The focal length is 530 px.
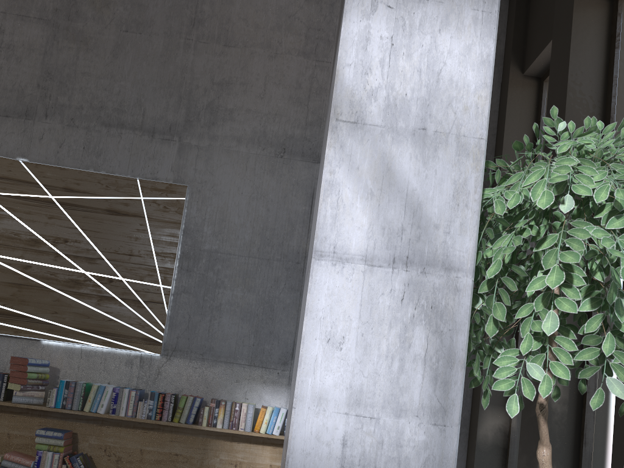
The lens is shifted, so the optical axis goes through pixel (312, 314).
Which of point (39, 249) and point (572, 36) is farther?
point (39, 249)

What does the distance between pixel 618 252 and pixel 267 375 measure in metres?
3.70

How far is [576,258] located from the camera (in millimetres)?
1202

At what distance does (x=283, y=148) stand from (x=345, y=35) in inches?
141

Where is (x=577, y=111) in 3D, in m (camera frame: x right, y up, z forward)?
(1.85, 1.42, 3.72)

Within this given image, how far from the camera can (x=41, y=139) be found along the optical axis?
15.6ft

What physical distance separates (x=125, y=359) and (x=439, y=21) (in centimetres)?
390

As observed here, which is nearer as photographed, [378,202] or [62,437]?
[378,202]

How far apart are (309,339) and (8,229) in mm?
4229

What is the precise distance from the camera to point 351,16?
1380 millimetres

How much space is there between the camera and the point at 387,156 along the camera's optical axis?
4.42 ft

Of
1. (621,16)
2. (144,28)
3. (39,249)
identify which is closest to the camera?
(621,16)

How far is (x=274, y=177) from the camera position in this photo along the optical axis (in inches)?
190

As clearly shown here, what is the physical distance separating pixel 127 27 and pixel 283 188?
6.79ft

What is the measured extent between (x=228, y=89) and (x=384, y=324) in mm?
4254

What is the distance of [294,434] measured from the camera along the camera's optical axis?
1.26 metres

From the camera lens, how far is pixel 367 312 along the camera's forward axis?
1303mm

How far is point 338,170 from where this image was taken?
134 cm

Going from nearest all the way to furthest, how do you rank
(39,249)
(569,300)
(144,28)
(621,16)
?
(569,300) → (621,16) → (39,249) → (144,28)

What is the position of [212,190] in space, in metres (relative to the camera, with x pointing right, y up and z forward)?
(-0.89, 1.11, 4.78)

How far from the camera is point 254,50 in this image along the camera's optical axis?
4.94 meters

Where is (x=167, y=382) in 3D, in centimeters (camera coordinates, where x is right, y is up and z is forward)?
(-124, -58, 458)
